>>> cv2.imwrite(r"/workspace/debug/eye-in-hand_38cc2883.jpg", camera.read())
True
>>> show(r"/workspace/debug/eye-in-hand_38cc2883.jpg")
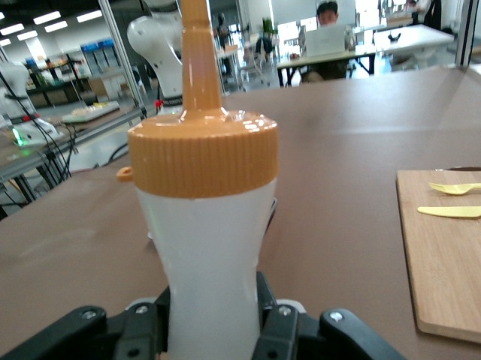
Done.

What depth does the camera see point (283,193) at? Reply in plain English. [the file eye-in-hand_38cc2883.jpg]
Maybe 0.583 meters.
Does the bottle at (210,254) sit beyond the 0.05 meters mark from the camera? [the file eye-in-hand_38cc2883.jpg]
Yes.
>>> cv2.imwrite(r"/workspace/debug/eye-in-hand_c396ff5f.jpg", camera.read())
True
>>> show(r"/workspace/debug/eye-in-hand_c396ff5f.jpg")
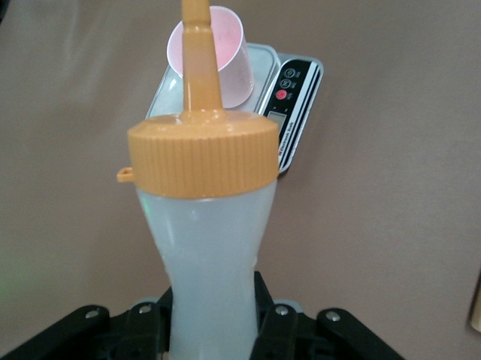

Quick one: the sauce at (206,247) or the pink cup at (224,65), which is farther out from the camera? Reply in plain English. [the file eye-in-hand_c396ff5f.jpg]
The pink cup is the farther one.
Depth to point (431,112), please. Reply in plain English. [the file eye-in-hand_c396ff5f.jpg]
Looks like 0.305 meters.
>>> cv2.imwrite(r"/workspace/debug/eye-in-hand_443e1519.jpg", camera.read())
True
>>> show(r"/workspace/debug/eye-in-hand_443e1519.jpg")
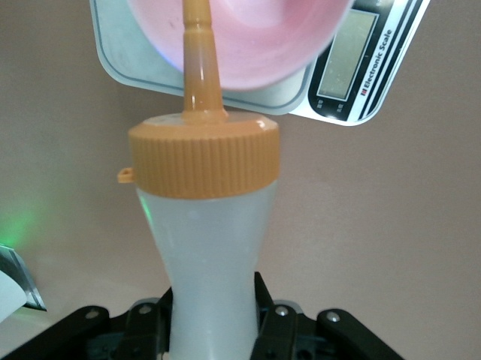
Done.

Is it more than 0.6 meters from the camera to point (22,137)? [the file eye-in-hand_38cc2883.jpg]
Yes.
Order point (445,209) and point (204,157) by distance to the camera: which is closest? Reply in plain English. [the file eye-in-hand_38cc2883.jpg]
That would be point (204,157).
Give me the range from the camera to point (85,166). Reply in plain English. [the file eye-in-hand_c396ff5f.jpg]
The depth is 0.441 meters.
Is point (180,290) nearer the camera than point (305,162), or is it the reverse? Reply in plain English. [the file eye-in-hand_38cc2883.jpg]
Point (180,290), I think.
